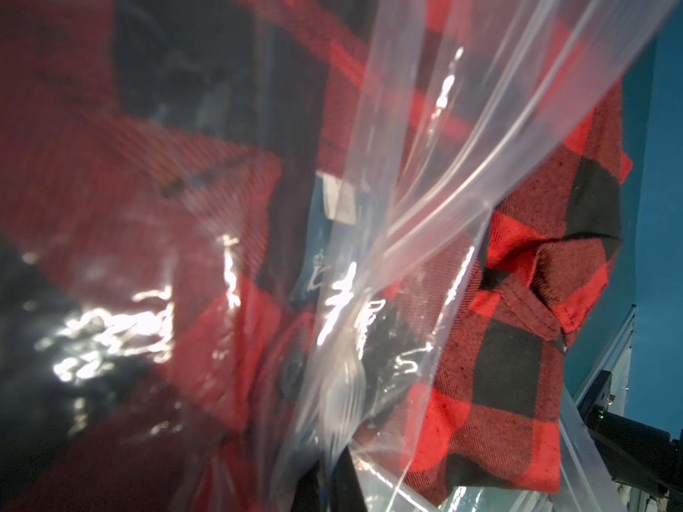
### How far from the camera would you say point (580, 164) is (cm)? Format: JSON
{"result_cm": 16.2}

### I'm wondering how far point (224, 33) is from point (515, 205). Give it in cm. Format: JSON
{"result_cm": 14.2}

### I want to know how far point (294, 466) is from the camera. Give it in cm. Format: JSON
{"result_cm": 8.4}

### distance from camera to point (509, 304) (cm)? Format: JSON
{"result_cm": 15.3}

